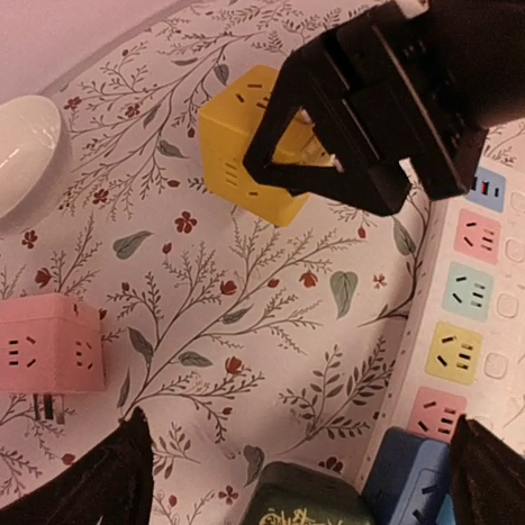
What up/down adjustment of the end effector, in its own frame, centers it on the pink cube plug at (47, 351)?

4.3 cm down

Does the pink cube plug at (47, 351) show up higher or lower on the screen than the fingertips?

Higher

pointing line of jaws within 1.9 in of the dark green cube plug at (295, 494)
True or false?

False

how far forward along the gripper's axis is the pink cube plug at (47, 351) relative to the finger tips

Around 7.7 cm

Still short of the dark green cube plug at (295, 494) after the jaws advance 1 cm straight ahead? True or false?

True

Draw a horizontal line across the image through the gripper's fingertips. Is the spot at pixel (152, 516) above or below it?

Below

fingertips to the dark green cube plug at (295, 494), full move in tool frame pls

0.3 cm left, 6.9 cm down and 2.2 cm forward

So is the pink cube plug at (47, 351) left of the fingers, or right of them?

Left

